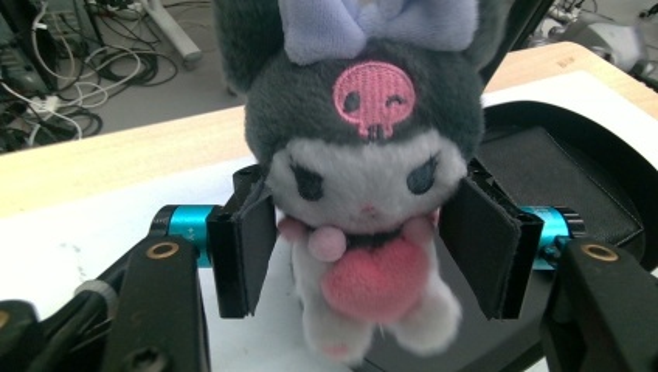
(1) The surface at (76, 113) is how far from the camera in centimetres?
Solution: 106.6 centimetres
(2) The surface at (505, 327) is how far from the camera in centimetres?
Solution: 19.0 centimetres
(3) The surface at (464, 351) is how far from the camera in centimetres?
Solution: 17.8 centimetres
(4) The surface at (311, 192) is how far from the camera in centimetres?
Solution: 9.1 centimetres
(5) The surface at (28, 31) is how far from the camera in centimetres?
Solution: 100.4 centimetres
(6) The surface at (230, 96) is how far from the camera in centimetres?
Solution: 122.4 centimetres
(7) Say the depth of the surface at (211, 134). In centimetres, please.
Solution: 25.4 centimetres
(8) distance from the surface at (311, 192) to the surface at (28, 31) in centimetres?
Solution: 135.9 centimetres
